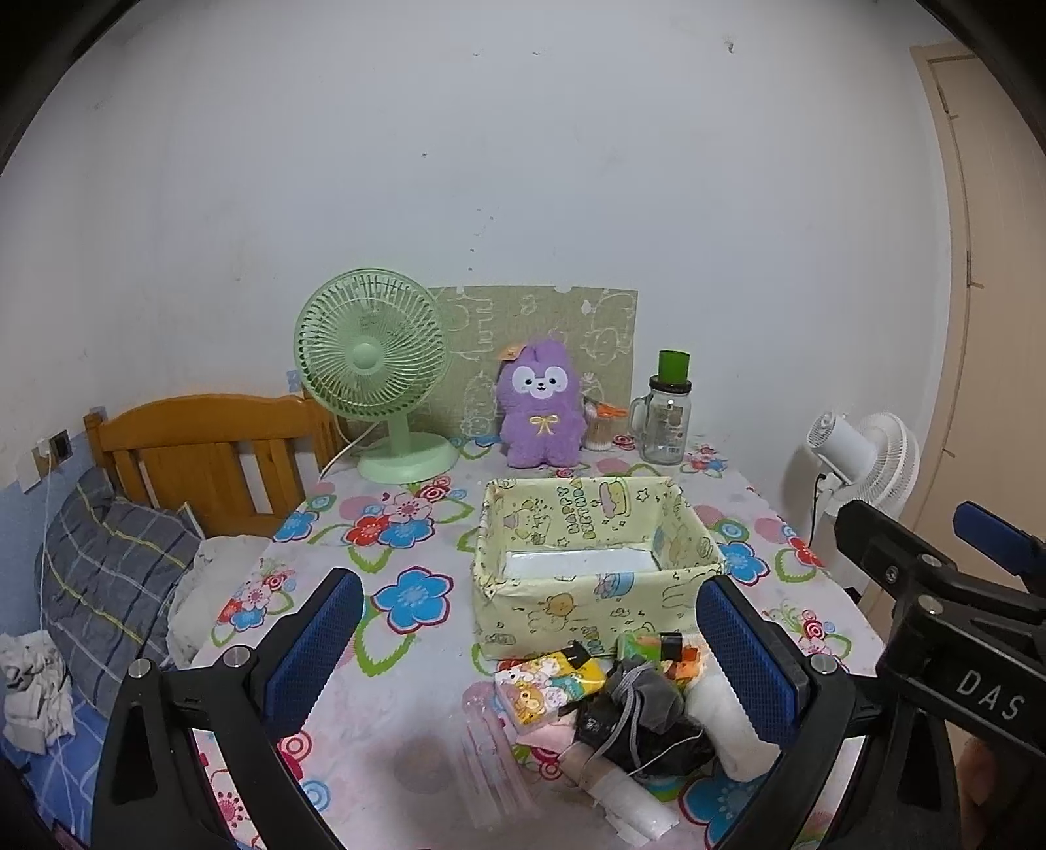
Question: Suppose the green lid stays put and the wooden bedhead is blown away from it. Would the wooden bedhead drift to the right in the photo?
Answer: no

Question: If a vertical line swept across the image from right to left, which would it hit last: the green lid or the wooden bedhead?
Answer: the wooden bedhead

